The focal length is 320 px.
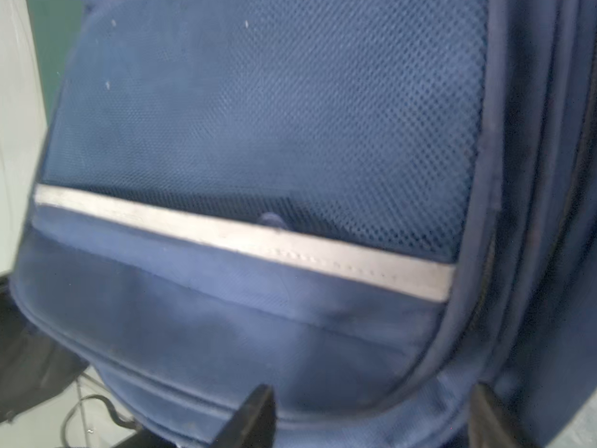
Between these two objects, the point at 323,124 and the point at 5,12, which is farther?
the point at 5,12

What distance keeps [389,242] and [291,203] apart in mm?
34

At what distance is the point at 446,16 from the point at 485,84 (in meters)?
0.019

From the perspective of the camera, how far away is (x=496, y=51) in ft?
0.229

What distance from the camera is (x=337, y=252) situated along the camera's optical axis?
0.093 m

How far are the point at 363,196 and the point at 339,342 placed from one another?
0.145 feet

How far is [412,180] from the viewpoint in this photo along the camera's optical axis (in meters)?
0.083

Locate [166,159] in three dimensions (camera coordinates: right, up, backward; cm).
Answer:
(-5.1, 2.4, -14.0)

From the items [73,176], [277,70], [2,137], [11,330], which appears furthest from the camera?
[2,137]

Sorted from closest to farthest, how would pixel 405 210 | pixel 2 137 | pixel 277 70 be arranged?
1. pixel 405 210
2. pixel 277 70
3. pixel 2 137

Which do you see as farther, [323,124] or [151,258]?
[151,258]

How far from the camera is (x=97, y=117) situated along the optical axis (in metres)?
0.174

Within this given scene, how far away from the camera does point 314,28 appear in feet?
0.329

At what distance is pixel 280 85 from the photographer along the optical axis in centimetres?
10.8

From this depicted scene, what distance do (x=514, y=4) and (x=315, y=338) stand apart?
0.104m

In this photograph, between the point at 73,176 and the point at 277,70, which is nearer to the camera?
the point at 277,70

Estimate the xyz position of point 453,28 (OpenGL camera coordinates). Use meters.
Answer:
(0.039, 0.045, -0.075)

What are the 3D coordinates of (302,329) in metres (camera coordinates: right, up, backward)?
(0.002, -0.033, -0.108)

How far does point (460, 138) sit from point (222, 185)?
80 mm

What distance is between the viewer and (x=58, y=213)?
0.179 meters

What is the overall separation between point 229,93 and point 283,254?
0.060 meters

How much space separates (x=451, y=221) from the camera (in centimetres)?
7.8

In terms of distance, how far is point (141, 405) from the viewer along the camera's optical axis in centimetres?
14.8
